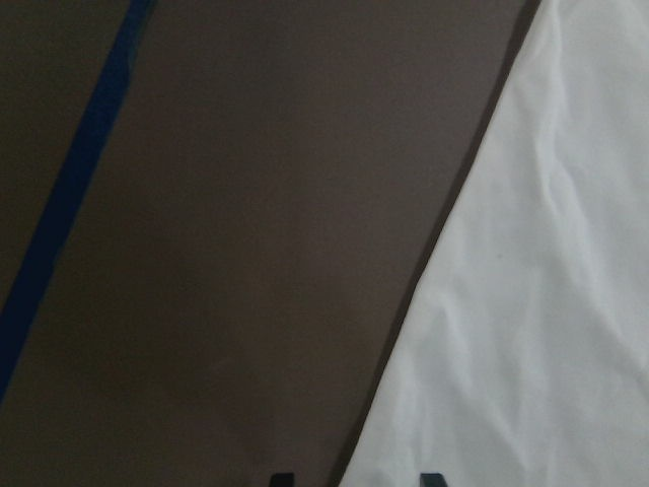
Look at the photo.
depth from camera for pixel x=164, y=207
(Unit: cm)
Roughly 17.7cm.
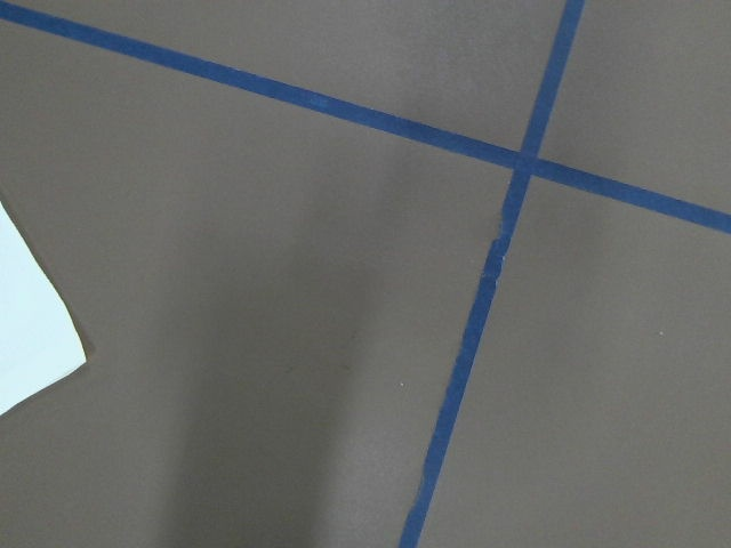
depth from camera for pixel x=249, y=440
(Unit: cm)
Roughly 30.1cm.
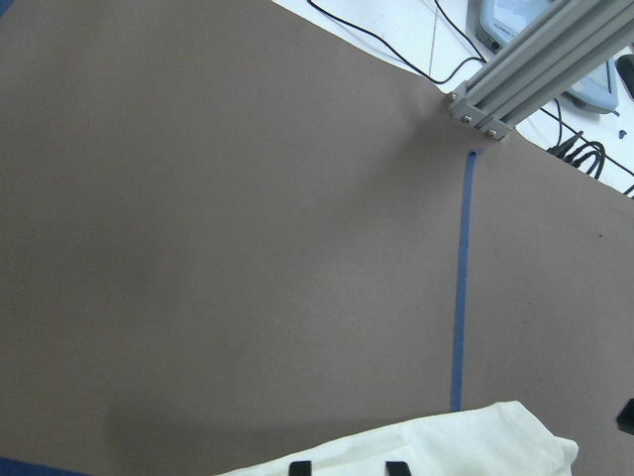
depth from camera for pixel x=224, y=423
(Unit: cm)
Roughly 27.5cm.
